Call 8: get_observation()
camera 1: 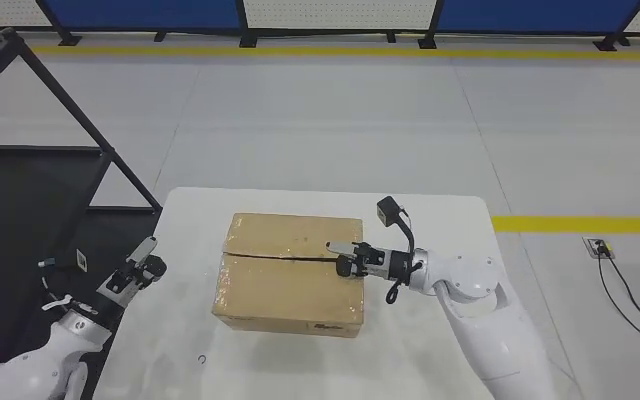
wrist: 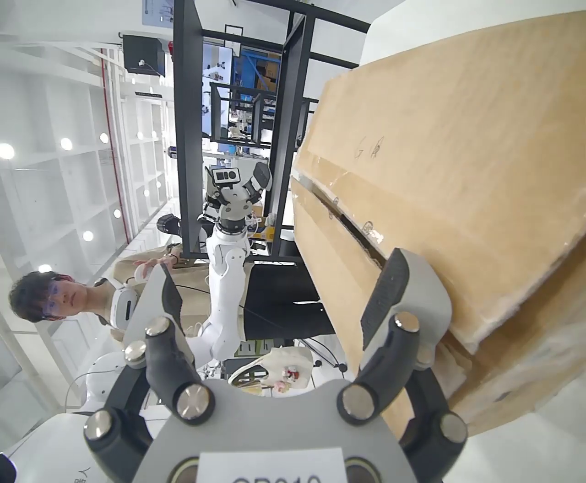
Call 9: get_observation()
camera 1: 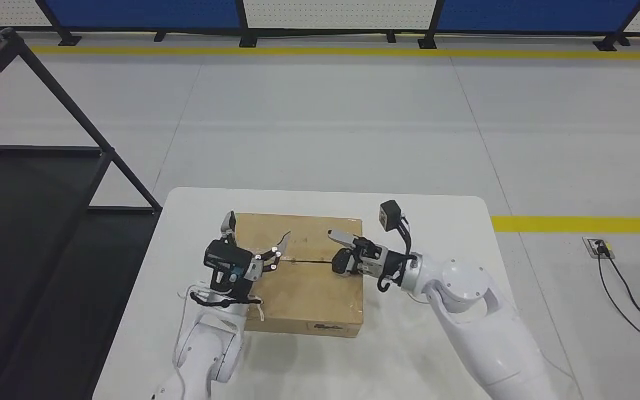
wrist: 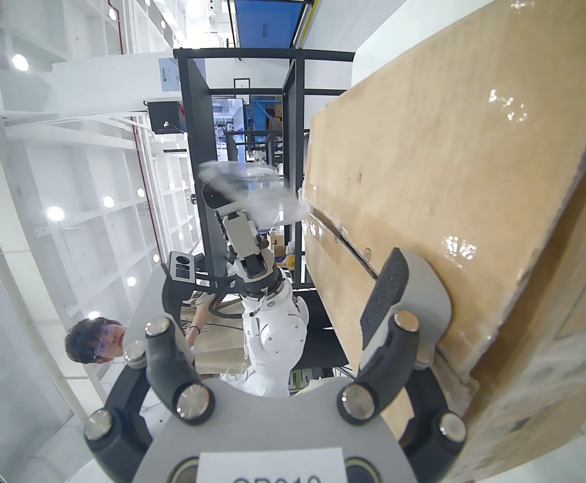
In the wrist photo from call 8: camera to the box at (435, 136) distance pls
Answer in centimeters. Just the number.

9.9

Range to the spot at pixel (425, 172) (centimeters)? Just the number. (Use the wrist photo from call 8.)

10.2

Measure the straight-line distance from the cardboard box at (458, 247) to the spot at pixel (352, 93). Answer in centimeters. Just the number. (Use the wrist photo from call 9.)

14.5

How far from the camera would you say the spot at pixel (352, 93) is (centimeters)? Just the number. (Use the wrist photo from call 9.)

16.2

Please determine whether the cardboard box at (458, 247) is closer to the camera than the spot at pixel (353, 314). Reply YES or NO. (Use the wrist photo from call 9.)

YES

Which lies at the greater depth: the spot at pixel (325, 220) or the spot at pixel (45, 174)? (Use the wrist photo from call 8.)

spot at pixel (45, 174)

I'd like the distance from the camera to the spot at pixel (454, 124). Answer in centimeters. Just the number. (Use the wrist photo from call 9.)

7.7

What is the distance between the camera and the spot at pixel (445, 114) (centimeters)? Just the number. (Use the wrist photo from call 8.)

9.5

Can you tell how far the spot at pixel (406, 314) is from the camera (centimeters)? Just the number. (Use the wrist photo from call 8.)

7.3

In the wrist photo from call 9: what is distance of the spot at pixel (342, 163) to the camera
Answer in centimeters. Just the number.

18.2

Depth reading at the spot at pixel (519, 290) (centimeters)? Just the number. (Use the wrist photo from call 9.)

6.2

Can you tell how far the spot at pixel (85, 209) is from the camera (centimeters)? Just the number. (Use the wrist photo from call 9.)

358.6

